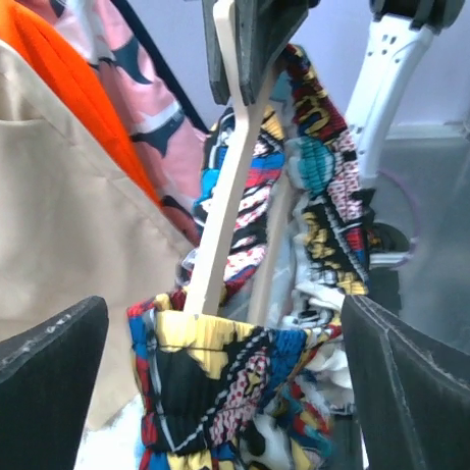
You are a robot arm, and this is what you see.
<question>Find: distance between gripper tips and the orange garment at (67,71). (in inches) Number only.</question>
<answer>13</answer>
